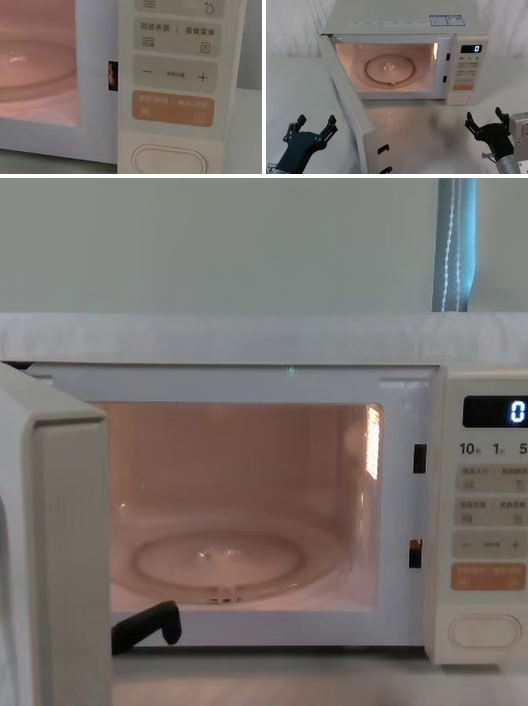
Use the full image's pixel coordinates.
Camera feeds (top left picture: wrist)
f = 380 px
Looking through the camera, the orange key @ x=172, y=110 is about 27 cm away.
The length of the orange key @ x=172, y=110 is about 6 cm.
